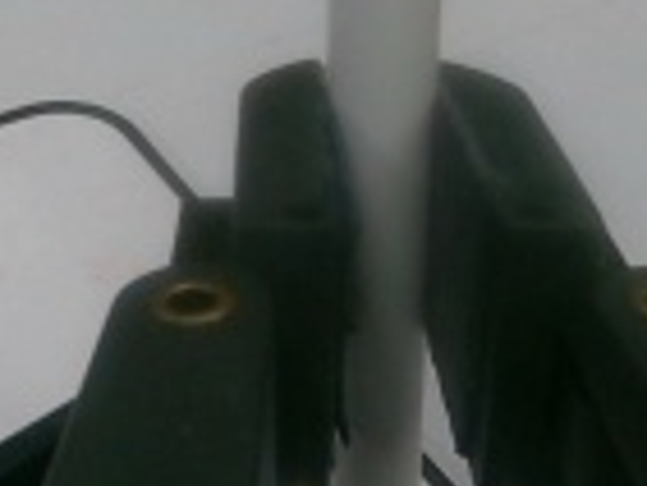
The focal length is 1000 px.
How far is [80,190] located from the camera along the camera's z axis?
8.21 inches

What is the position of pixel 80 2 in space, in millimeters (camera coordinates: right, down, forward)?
(-65, -65, 261)

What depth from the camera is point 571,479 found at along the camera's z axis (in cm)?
7.9

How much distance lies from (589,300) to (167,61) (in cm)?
19.0

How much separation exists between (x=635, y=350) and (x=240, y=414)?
0.03 metres

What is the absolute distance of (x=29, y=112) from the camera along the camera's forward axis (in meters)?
0.23

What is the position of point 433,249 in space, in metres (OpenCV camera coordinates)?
(0.010, 0.000, 0.095)

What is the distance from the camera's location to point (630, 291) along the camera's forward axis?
0.07 metres

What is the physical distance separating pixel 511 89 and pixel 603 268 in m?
0.03

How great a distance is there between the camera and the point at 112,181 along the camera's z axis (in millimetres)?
212

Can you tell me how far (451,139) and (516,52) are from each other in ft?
0.63

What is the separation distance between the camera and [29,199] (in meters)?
0.20

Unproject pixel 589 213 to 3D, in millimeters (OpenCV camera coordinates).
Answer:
(21, -3, 80)

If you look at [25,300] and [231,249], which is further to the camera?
[25,300]

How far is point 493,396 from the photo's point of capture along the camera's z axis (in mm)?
81

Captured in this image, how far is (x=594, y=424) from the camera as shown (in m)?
0.07

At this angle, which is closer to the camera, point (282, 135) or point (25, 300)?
point (282, 135)

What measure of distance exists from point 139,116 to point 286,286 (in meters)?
0.16

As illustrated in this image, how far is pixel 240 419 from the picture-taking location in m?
0.06

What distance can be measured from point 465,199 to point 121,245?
125mm
